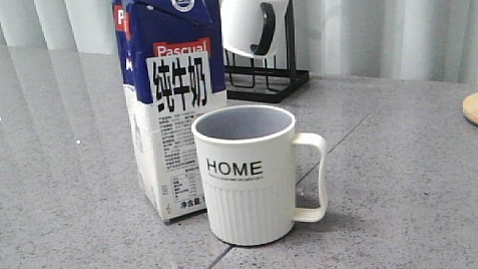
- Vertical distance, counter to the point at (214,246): 0cm
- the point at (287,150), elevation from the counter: 8cm
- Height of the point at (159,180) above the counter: 5cm
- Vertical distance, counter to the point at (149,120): 10cm
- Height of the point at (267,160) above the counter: 8cm
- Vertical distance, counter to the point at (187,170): 5cm
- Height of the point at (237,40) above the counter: 10cm
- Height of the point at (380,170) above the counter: 0cm
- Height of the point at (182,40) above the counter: 16cm
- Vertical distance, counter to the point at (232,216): 3cm
